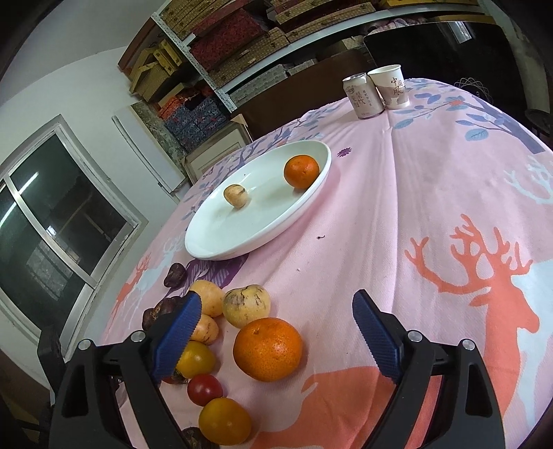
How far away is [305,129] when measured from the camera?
1.604ft

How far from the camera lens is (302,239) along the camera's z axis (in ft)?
0.72

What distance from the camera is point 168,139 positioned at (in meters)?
1.46

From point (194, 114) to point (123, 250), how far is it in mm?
1101

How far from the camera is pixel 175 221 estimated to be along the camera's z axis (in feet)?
1.80

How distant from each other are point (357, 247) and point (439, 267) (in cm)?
7.4

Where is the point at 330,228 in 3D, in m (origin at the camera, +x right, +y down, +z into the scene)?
(0.052, -0.007, 0.209)

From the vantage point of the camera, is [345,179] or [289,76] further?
[289,76]

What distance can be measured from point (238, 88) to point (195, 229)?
4.021ft

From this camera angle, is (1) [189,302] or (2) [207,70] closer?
(1) [189,302]

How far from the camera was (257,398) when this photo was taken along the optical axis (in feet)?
0.40

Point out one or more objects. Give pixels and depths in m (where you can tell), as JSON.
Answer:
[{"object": "drink can", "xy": [363, 97], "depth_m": 0.324}, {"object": "window", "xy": [52, 235]}, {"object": "plate", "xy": [242, 235]}, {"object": "paper cup", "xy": [391, 86], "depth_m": 0.282}, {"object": "large tangerine", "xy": [268, 349], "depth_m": 0.115}]

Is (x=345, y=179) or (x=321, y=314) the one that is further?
(x=345, y=179)

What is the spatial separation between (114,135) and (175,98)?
548 millimetres

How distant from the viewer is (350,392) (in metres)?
0.10

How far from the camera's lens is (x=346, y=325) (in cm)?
13.0

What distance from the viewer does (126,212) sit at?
1.24 metres

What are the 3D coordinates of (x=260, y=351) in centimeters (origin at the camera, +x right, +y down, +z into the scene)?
(-1.1, 7.0, 11.6)
